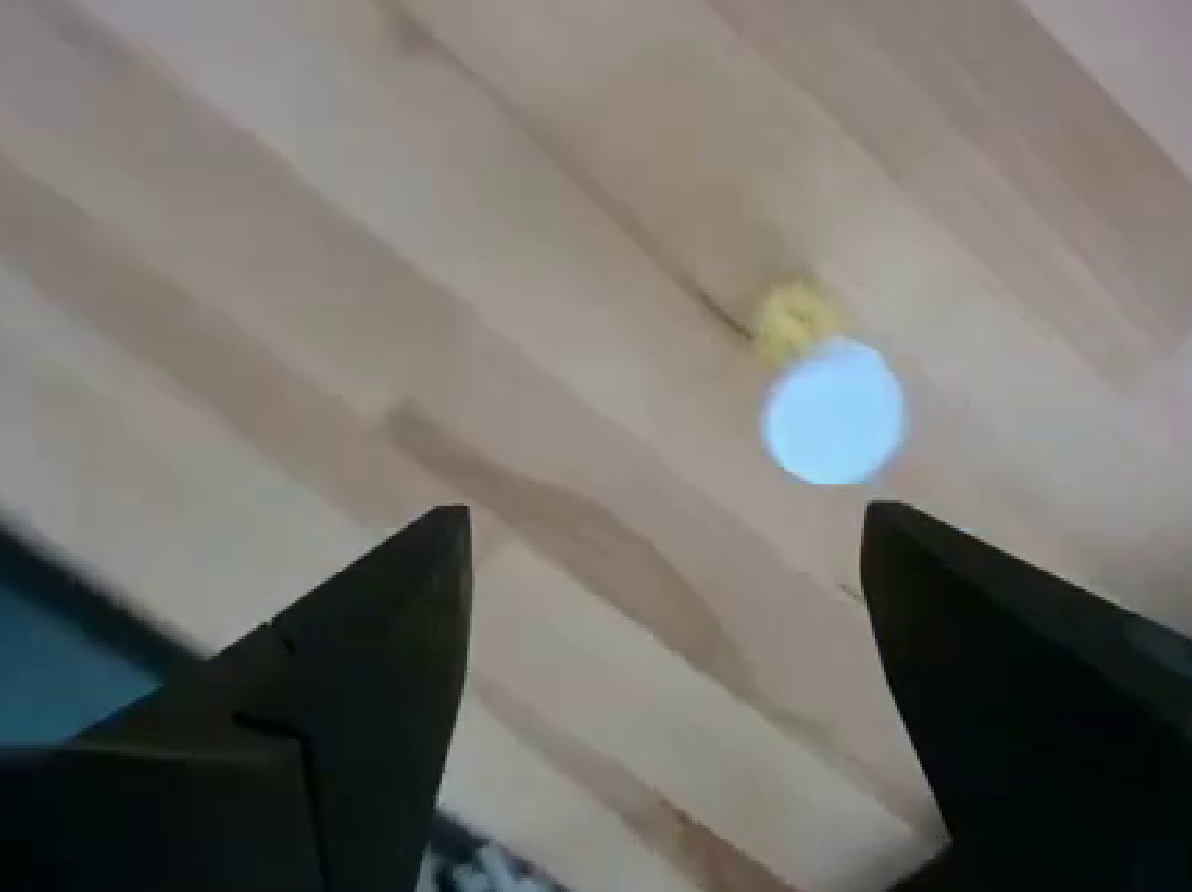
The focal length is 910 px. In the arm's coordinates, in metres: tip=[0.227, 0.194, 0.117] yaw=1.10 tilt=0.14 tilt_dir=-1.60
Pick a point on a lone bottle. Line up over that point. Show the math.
Lone bottle: pixel (834, 418)
Where the gripper would land: (713, 278)
Offset right in the image ~ 0.023 m
Offset up in the image ~ -0.008 m
Image right, in the arm's axes = (cos(yaw), sin(yaw)) = (cos(1.10), sin(1.10)) = (0.454, 0.891)
Image up, in the arm's axes = (-sin(yaw), cos(yaw)) = (-0.891, 0.454)
Move = offset right * image right + offset up * image up = 0.023 * (0.454, 0.891) + (-0.008) * (-0.891, 0.454) = (0.018, 0.017) m
Target = tip + move = (0.227, 0.194) + (0.018, 0.017) = (0.245, 0.211) m
Distance to move = sqrt(0.018**2 + 0.017**2) = 0.025 m
Lined up already (within 0.02 m)? 0.025 >= 0.02, so no
